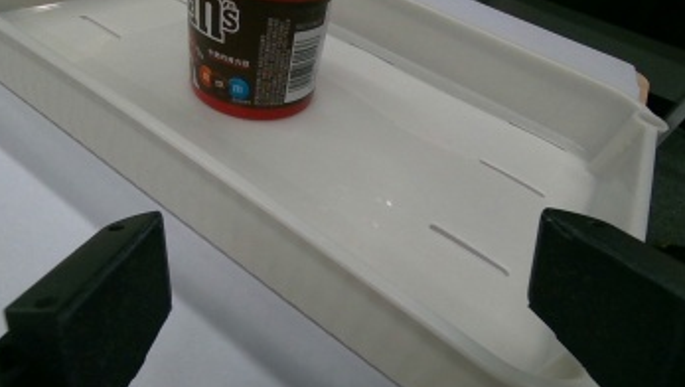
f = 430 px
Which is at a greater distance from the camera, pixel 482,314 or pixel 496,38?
pixel 496,38
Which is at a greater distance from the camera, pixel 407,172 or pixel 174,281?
pixel 407,172
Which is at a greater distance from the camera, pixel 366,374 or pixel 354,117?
pixel 354,117
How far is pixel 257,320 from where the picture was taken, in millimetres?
143
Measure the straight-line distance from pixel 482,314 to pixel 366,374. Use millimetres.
55
